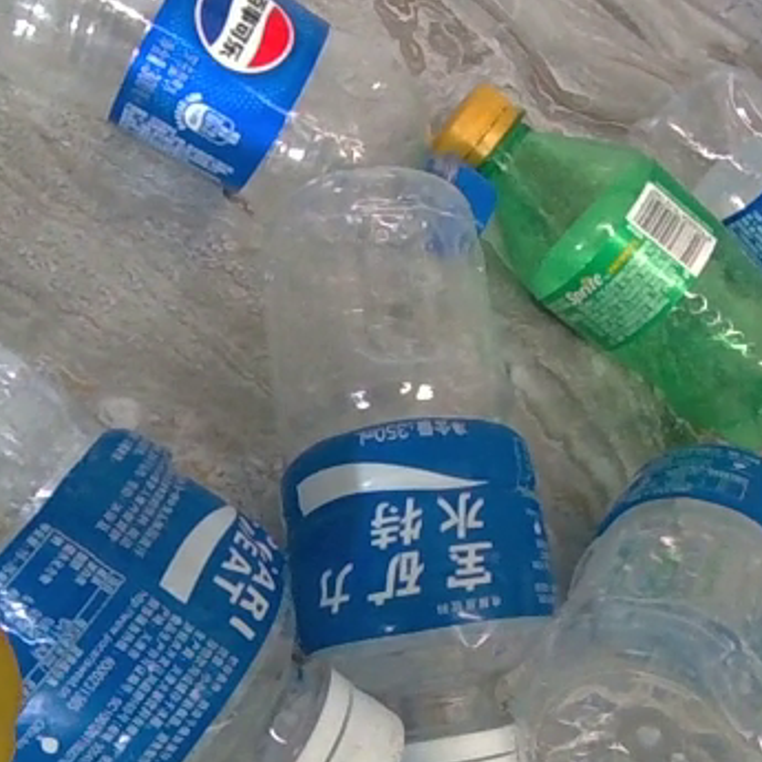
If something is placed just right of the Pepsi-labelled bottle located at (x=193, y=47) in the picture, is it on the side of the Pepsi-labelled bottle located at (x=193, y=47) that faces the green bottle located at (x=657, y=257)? yes
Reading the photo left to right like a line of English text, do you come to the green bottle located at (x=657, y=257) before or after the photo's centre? after
